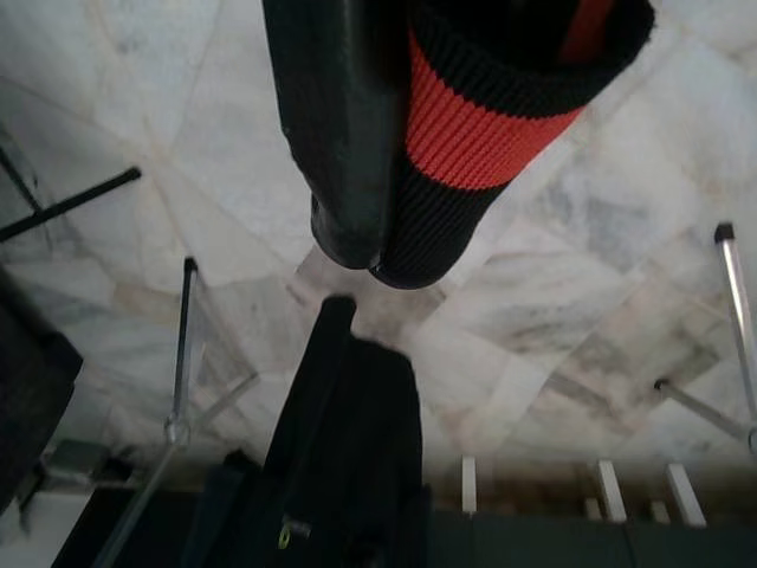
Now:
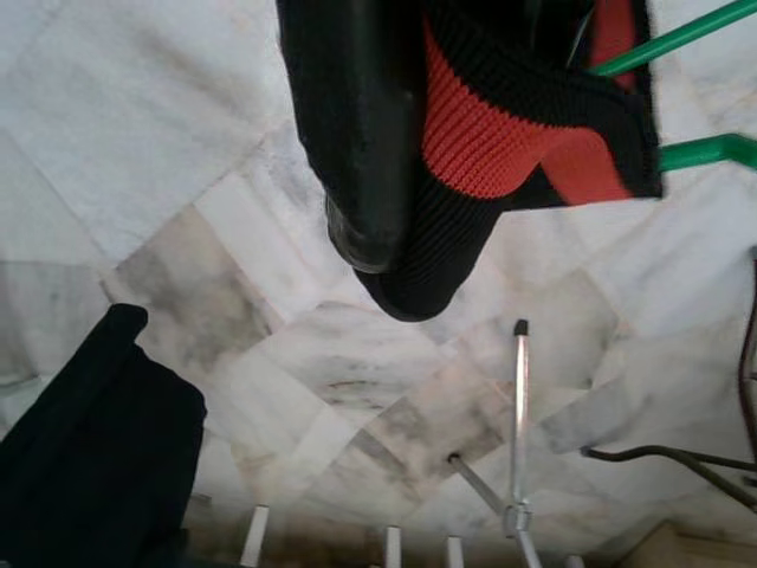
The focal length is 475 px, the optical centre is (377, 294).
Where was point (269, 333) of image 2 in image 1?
[443, 298]
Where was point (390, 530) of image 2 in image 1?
[602, 463]
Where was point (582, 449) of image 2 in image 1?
out of view
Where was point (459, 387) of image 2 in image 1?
[656, 311]
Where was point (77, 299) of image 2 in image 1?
[272, 306]
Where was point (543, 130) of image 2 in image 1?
on the gripper
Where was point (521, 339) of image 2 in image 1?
[725, 244]
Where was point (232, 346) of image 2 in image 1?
[412, 317]
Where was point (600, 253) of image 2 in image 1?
out of view
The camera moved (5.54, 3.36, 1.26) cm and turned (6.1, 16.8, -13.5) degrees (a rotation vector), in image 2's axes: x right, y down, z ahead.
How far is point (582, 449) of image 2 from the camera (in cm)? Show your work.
Same point in image 1: out of view, so can't triangulate
Depth ≈ 115.6 cm
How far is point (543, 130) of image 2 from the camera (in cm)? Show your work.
Same point in image 1: it moves with the camera, so can't triangulate
Depth ≈ 6.0 cm
